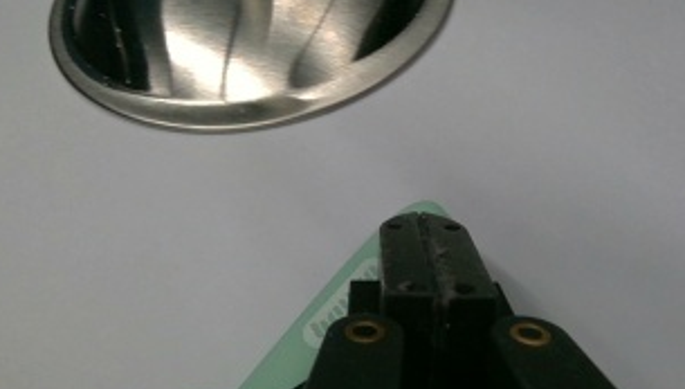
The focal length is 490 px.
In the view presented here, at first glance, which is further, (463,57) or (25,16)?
(25,16)

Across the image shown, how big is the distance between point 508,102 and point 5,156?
15.5cm

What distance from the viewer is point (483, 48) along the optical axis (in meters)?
0.16

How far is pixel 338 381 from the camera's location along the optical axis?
6.0 cm

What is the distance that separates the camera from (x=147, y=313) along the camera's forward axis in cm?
12.1

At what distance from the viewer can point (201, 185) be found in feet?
0.46

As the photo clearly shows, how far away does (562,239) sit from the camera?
119 mm

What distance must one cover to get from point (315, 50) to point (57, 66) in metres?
0.09

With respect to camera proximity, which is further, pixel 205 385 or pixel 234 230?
pixel 234 230

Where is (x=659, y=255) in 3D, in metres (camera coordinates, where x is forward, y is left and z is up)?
(0.114, -0.078, -0.015)

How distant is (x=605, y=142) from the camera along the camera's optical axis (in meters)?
0.13

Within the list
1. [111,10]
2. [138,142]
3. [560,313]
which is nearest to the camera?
[560,313]

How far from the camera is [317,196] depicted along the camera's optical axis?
13.4 cm

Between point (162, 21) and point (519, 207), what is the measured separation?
0.14 meters

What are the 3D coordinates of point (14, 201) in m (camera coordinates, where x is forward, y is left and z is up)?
(0.145, 0.094, -0.002)

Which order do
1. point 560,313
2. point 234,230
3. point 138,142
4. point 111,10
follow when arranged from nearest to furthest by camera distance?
point 560,313 → point 234,230 → point 138,142 → point 111,10

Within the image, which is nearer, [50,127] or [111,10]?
[50,127]

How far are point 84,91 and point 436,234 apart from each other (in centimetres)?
13.2

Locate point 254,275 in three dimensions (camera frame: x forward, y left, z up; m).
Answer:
(0.124, 0.022, -0.021)

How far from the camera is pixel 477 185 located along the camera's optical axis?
0.429 ft

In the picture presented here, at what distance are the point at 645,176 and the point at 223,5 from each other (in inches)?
5.70

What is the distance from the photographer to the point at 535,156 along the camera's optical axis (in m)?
0.13

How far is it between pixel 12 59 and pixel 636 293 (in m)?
0.21
